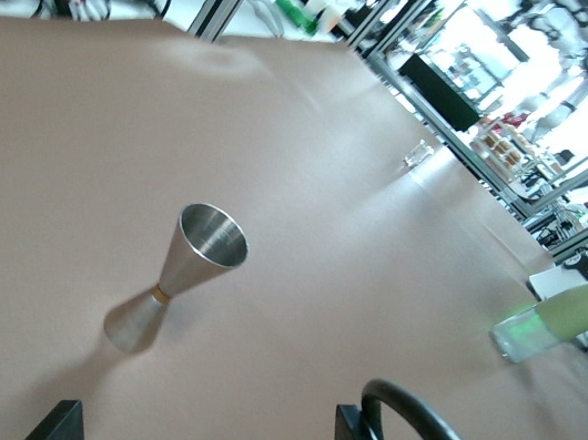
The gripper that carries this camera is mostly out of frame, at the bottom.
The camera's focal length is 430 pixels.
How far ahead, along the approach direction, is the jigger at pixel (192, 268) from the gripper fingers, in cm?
About 8.7 centimetres.

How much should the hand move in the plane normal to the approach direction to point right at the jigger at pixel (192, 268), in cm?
Go 1.5 centimetres to the left and 5.2 centimetres up.

